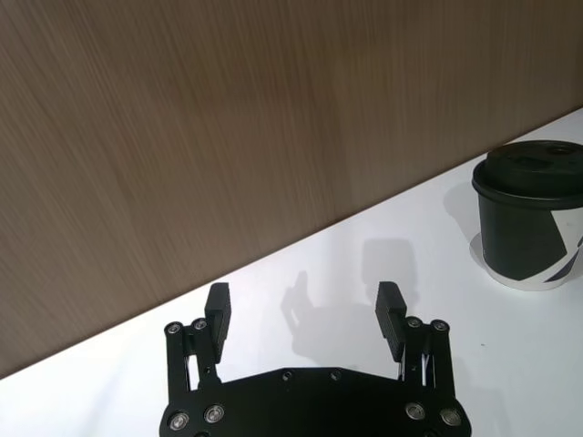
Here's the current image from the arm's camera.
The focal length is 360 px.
(1) How far does the camera sit from the surface at (25, 76) in millimetres?
Solution: 259 millimetres
(2) Measured from the camera, is the surface at (117, 405) farther than the surface at (416, 337)?
Solution: yes
(3) How far into the scene is the surface at (50, 249), counting from the camera in millimetres?
Solution: 313 millimetres
(4) Who's closer to the camera, the surface at (283, 357) or the surface at (158, 279)?
Solution: the surface at (283, 357)
(5) Say the depth of the surface at (455, 382). (in millimetres)
Solution: 242 millimetres
(6) Calculate the distance from the surface at (416, 337) to the surface at (50, 249). (in millimetres)
Solution: 312 millimetres
(7) What distance is there between the surface at (158, 279) and the surface at (117, 405) in millimetres?
Solution: 123 millimetres
